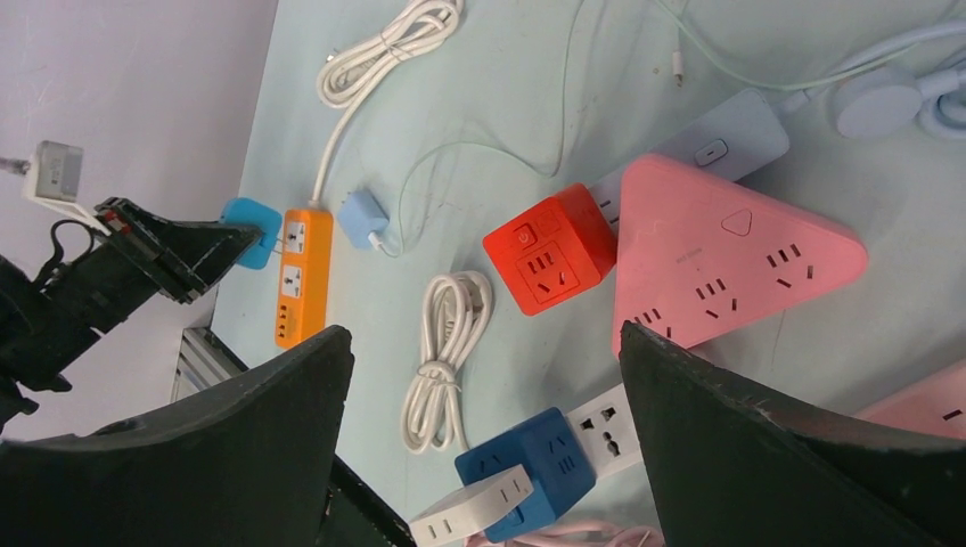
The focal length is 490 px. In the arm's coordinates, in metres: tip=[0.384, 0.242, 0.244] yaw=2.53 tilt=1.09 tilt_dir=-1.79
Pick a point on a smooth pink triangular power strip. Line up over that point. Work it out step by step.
Smooth pink triangular power strip: at (729, 262)
Spot straight below the gripper: (685, 319)
Offset right in the image ≈ 0.036 m
Offset up in the image ≈ 0.032 m
Image right, in the arm's axes = (cos(yaw), sin(yaw)) = (cos(2.53), sin(2.53)) = (-0.819, 0.574)
Image up, in the arm's axes = (-sin(yaw), cos(yaw)) = (-0.574, -0.819)
Move = offset right × image right + offset up × image up = 0.036 × (-0.819, 0.574) + 0.032 × (-0.574, -0.819) = (-0.048, -0.006) m
Target = tip + move = (0.384, 0.242) + (-0.048, -0.006) = (0.336, 0.236) m
Distance to move = √((-0.048)² + (-0.006)²) = 0.048 m
Lined up to begin with (within 0.02 m)? 0.048 ≥ 0.02, so no
